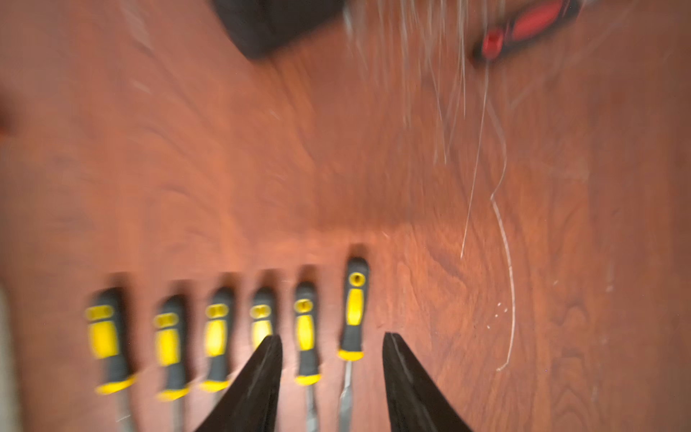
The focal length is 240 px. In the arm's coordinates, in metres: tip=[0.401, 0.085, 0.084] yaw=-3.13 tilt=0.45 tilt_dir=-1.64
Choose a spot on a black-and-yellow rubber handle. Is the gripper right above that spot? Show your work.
Black-and-yellow rubber handle: pixel (356, 284)
Where the gripper would land: (334, 291)
Gap right in the image ≈ 0.014 m
Gap up in the image ≈ 0.008 m
Image right, in the arm's axes = (cos(yaw), sin(yaw)) = (cos(-3.13), sin(-3.13)) = (-1.000, -0.012)
Image up, in the arm's axes = (-sin(yaw), cos(yaw)) = (0.012, -1.000)
Move = gap right · image right + gap up · image up = 0.014 · (-1.000, -0.012) + 0.008 · (0.012, -1.000) = (-0.014, -0.008) m
Target = tip + move = (0.401, 0.085) + (-0.014, -0.008) = (0.387, 0.077) m
Distance to move = √((-0.014)² + (-0.008)²) = 0.016 m
Lined up (within 0.02 m)? 0.016 < 0.02, so yes
